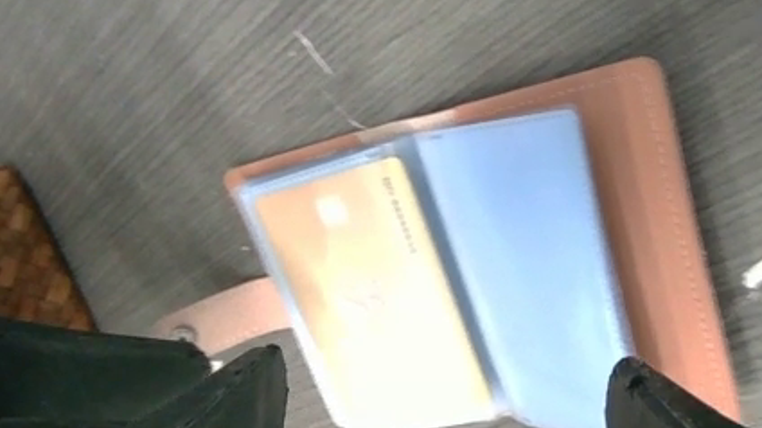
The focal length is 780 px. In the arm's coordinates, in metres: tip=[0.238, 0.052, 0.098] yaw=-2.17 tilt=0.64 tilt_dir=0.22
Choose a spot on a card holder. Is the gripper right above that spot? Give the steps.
Card holder: pixel (685, 232)
Where the gripper would land: (579, 237)
Offset right in the image ~ 0.026 m
Offset up in the image ~ 0.003 m
Image right, in the arm's axes = (cos(yaw), sin(yaw)) = (cos(-2.17), sin(-2.17)) = (-0.564, -0.826)
Image up, in the arm's axes = (-sin(yaw), cos(yaw)) = (0.826, -0.564)
Move = offset right * image right + offset up * image up = 0.026 * (-0.564, -0.826) + 0.003 * (0.826, -0.564) = (-0.012, -0.023) m
Target = tip + move = (0.238, 0.052) + (-0.012, -0.023) = (0.226, 0.029) m
Distance to move = sqrt((-0.012)**2 + (-0.023)**2) = 0.026 m
Lined up (within 0.02 m)? 0.026 >= 0.02, so no
